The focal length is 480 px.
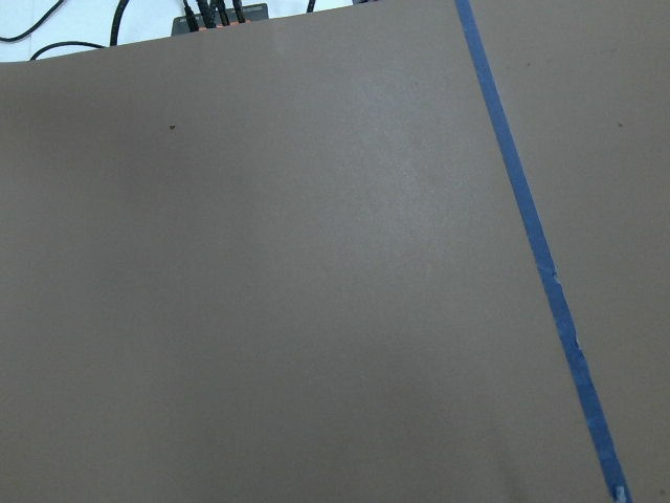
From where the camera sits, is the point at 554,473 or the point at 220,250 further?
the point at 220,250

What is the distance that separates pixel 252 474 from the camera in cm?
25.4

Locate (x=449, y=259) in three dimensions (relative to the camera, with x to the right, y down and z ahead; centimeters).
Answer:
(6.8, 0.6, 29.1)

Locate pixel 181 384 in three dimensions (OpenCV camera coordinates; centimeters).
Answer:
(-8.7, 7.5, 27.2)

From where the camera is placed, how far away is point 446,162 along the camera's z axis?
31.3cm

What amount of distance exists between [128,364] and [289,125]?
0.181 meters

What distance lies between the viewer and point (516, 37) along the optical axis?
1.130 feet

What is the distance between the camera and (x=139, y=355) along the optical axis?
27.9 cm

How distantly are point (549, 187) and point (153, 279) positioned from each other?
252 mm

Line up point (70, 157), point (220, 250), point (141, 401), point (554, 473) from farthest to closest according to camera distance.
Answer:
point (70, 157) > point (220, 250) > point (141, 401) > point (554, 473)

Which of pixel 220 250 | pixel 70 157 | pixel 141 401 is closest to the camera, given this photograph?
pixel 141 401

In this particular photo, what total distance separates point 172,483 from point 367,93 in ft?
0.875

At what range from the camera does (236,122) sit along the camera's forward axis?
331 mm

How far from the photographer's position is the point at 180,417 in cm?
26.6

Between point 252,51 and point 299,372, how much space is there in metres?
0.230

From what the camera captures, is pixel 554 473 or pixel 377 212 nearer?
pixel 554 473

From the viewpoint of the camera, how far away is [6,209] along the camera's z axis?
31.5 centimetres

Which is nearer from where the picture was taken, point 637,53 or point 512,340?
point 512,340

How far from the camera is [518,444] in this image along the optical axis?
25.4 centimetres

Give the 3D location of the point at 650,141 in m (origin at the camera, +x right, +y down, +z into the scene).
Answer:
(0.203, -0.070, 0.311)

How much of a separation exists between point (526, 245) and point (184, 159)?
22.5 cm

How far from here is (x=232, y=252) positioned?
29.9 cm

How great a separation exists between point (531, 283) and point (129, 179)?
0.262m
